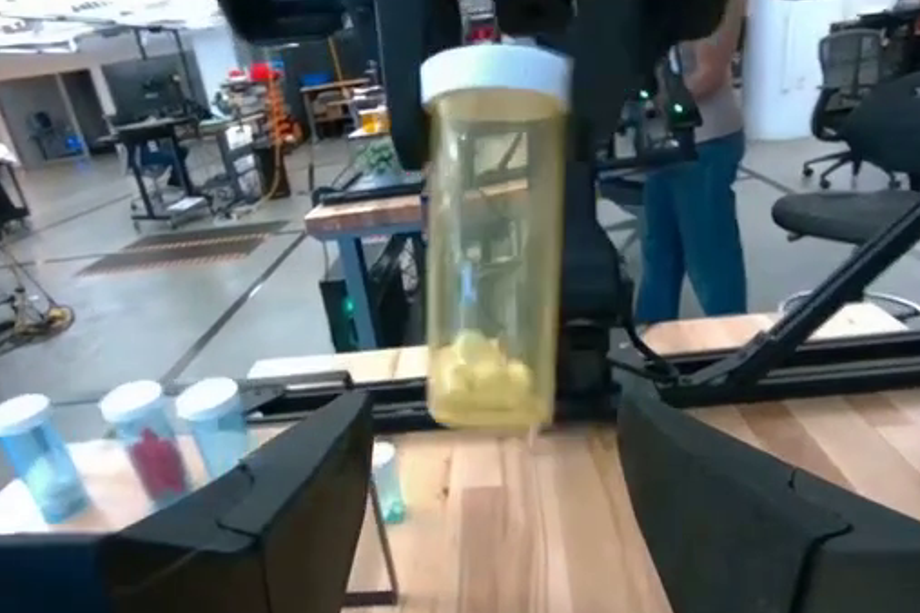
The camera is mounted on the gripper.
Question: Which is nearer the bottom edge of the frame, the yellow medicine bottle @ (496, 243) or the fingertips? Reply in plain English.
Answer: The fingertips are nearer the bottom of the frame than the yellow medicine bottle @ (496, 243).

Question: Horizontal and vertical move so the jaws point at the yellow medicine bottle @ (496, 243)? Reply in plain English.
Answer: That's 0.2 cm to the left and 3.1 cm up.

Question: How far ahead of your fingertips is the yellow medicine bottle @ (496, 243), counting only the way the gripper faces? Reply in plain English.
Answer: Approximately 1.1 cm.

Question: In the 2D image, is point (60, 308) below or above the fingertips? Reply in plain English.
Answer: Point (60, 308) appears above the fingertips in the 2D image.

